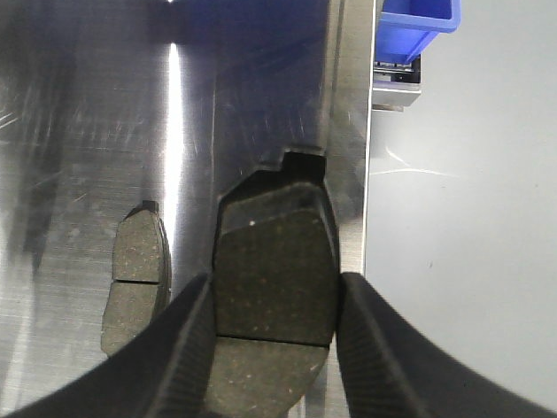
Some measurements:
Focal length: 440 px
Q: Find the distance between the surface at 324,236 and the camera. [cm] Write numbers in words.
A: eleven centimetres
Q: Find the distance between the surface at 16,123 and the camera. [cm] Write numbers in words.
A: thirty-four centimetres
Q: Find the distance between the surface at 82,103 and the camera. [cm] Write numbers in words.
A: thirty-four centimetres
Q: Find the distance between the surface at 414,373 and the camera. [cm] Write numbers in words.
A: seven centimetres
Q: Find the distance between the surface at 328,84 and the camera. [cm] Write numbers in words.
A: thirty-three centimetres
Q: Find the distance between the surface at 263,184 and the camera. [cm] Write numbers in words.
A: twelve centimetres
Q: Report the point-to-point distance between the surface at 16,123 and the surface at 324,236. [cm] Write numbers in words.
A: thirty-two centimetres
